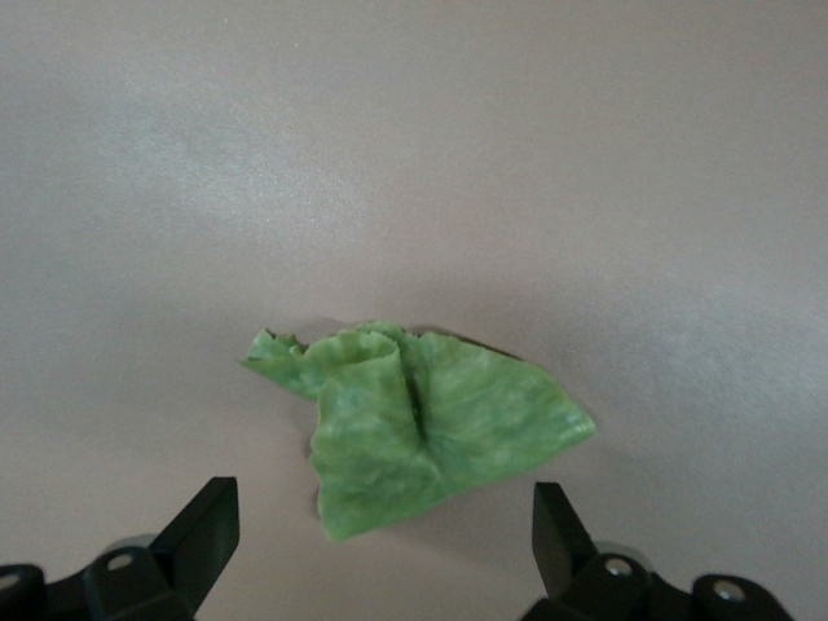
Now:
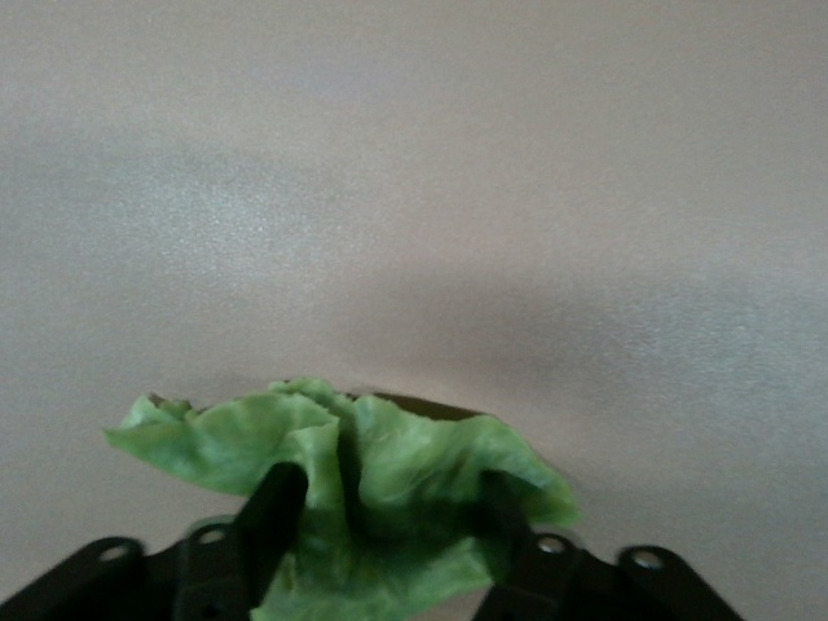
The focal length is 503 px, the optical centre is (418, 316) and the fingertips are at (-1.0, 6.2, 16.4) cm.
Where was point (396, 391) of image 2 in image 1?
[452, 331]
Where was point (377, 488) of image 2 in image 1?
[442, 395]
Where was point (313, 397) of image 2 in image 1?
[387, 334]
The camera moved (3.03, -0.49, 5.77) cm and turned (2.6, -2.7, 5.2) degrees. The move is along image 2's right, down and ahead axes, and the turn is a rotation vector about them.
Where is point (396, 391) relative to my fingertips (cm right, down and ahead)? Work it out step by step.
Match in image 1: (452, 331)
Lens distortion: small
Corrected for the turn = (452, 331) rotated by (-2.6, 2.7, -5.2) degrees = (478, 350)
Shift in x = 478 - 396 = 82 px
Pixels from centre = 478 - 418 = 60 px
Depth = (focal length * move right - pixels from centre * move ahead) / shift = (503 * 3.03 - 60 * 5.77) / 82 = (1524.09 - 346.2) / 82 = 1177.89 / 82 = 14.4 cm
Right of the camera = (x - centre x) * depth / focal length = (396 - 418) * 14.4 / 503 = -0.6 cm
Down from the camera = (y - centre y) * depth / focal length = (391 - 316) * 14.4 / 503 = 2.1 cm
Offset = (right, down, depth) - fingertips = (-0.6, 2.1, 14.4) - (-1.0, 6.2, 16.4) = (0.4, -4.1, -2.0) cm
Between the fingers? no
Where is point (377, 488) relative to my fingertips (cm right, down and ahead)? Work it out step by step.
Match in image 1: (442, 395)
Lens distortion: small
Corrected for the turn = (442, 395) rotated by (-2.6, 2.7, -5.2) degrees = (474, 415)
Shift in x = 474 - 377 = 97 px
Pixels from centre = 474 - 418 = 56 px
Depth = (focal length * move right - pixels from centre * move ahead) / shift = (503 * 3.03 - 56 * 5.77) / 97 = (1524.09 - 323.12) / 97 = 1200.97 / 97 = 12.4 cm
Right of the camera = (x - centre x) * depth / focal length = (377 - 418) * 12.4 / 503 = -1.0 cm
Down from the camera = (y - centre y) * depth / focal length = (488 - 316) * 12.4 / 503 = 4.2 cm
Offset = (right, down, depth) - fingertips = (-1.0, 4.2, 12.4) - (-1.0, 6.2, 16.4) = (0.0, -2.0, -4.0) cm
Between the fingers? no
